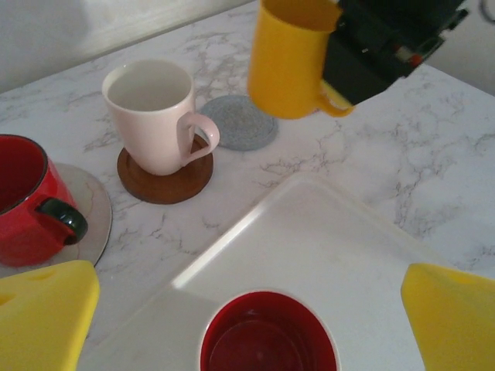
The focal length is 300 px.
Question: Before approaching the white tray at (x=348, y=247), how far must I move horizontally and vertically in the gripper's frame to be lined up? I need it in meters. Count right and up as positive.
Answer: 0.101, -0.137

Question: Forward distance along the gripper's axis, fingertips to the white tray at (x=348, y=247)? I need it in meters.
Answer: 0.171

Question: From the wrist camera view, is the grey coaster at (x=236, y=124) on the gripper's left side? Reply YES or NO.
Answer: YES

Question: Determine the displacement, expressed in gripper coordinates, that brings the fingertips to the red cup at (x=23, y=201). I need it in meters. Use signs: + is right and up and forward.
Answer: -0.164, -0.045, 0.111

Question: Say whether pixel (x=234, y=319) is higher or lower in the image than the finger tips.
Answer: lower

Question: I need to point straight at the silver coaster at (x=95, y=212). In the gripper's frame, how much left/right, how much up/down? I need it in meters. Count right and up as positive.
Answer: -0.160, -0.106

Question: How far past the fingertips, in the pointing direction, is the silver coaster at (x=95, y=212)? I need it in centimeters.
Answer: 18.5

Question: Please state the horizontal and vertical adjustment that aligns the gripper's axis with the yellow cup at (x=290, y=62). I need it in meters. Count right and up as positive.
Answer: 0.032, 0.037

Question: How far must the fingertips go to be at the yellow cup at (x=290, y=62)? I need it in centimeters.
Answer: 20.8

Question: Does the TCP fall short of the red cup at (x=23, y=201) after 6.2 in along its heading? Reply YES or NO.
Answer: NO

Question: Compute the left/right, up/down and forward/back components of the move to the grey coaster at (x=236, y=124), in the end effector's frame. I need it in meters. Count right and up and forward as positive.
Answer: -0.020, -0.057, 0.321

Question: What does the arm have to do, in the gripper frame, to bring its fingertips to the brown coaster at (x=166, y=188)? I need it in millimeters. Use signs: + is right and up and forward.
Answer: -92, -94, 215

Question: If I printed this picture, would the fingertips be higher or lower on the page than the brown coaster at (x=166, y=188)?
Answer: lower

